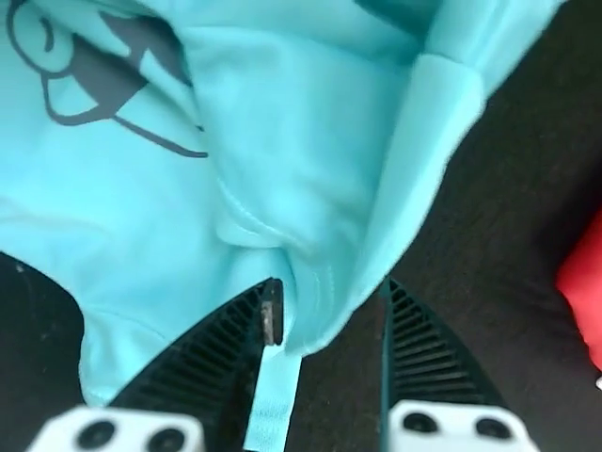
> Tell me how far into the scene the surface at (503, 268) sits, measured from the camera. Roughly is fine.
approx. 20 centimeters
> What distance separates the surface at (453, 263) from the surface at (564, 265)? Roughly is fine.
approx. 5 centimeters
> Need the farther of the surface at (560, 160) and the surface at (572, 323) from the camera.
the surface at (572, 323)
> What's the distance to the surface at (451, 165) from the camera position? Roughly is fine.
approx. 18 centimeters
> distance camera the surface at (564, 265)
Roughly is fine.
approx. 19 centimeters
